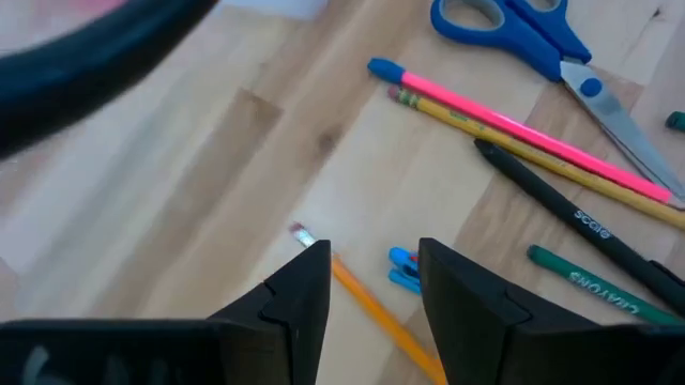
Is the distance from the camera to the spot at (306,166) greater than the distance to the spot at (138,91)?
no
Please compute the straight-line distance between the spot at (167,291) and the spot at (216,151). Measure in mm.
91 millimetres
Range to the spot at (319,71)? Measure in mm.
230 millimetres
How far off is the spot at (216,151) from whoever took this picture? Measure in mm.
226 millimetres
